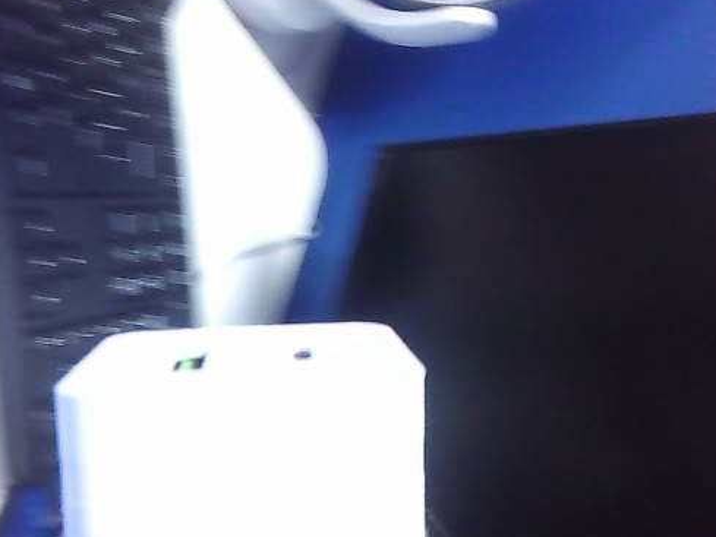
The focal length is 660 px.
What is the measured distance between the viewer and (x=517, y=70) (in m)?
0.614

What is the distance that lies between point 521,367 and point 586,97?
12.55 inches

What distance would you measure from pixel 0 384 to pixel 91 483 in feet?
1.000

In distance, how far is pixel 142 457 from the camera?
7.7 cm

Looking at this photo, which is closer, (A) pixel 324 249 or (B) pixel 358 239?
(B) pixel 358 239

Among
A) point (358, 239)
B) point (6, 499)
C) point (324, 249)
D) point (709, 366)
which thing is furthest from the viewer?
point (324, 249)

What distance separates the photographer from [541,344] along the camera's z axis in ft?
1.141

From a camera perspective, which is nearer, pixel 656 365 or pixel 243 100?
pixel 656 365

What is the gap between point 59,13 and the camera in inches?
14.28

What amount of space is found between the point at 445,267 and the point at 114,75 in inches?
9.05

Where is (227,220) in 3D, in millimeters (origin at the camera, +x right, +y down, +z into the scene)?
(-106, -39, 537)

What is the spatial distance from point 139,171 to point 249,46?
200 millimetres

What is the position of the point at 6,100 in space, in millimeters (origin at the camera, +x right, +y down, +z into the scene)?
(-181, -87, 336)

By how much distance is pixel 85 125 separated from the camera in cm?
37.7

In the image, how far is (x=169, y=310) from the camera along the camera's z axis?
43.5cm

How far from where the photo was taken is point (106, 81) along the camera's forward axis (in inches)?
15.37

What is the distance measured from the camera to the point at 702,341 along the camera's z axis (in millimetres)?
314

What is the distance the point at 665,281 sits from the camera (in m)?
0.334

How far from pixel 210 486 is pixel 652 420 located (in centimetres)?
27.7

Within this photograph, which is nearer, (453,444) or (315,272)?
(453,444)

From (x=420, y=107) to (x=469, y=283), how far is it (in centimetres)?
30.3

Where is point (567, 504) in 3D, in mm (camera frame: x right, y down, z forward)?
(94, 106, 308)

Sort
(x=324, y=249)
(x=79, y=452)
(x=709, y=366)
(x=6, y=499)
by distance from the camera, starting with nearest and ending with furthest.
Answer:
(x=79, y=452), (x=709, y=366), (x=6, y=499), (x=324, y=249)
